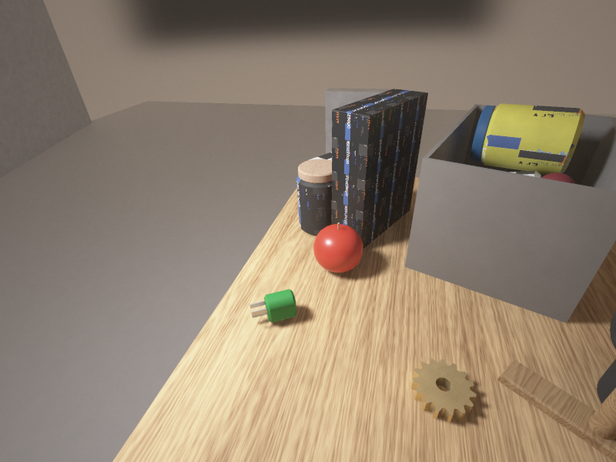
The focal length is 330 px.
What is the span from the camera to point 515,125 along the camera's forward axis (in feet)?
1.458

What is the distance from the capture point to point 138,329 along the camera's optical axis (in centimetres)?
153.9

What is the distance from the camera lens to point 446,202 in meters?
0.405

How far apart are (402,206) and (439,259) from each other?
6.38 inches

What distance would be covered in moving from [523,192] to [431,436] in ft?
0.862

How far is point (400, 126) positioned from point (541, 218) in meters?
0.219

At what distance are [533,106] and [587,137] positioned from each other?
162 millimetres

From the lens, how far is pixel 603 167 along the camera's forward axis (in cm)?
44.8

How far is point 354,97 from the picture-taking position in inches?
72.85

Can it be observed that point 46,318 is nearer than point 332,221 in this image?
No

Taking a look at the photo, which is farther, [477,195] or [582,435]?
[477,195]

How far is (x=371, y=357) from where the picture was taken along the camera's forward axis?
36.5 cm

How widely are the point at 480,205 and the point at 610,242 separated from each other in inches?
4.83

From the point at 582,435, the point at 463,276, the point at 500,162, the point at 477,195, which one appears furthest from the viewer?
the point at 500,162

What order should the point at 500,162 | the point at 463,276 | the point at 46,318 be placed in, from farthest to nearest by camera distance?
1. the point at 46,318
2. the point at 500,162
3. the point at 463,276

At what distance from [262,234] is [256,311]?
1782mm

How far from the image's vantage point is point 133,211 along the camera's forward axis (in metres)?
2.481

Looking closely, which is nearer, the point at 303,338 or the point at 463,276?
the point at 303,338

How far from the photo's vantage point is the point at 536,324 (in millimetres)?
394

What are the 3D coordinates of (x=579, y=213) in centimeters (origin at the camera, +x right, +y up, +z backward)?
(27.5, 1.8, -33.2)

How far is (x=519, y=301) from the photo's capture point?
41.4cm

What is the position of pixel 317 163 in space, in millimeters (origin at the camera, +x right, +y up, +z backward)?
(16, 110, -536)

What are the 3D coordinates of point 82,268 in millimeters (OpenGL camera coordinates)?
(-1327, -220, -1933)
